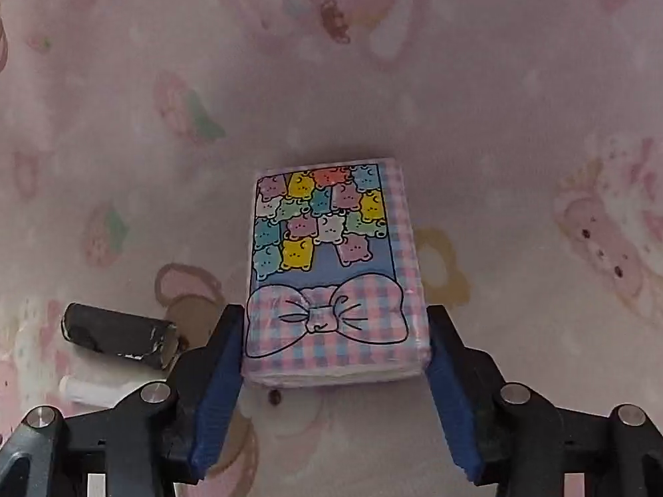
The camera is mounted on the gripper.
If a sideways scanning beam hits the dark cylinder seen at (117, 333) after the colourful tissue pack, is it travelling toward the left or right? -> Left
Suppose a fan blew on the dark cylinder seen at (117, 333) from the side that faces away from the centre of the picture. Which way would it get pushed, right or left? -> Right
